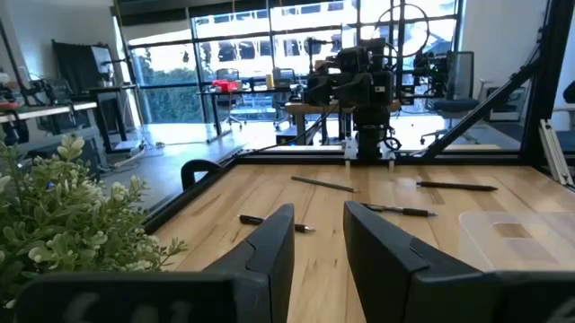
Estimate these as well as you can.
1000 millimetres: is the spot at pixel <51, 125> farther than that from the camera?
Yes.
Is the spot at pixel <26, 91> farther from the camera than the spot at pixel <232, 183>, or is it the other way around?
spot at pixel <26, 91>
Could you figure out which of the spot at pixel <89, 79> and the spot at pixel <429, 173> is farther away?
spot at pixel <89, 79>
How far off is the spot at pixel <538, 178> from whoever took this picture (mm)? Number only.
604
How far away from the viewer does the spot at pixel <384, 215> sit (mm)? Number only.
495
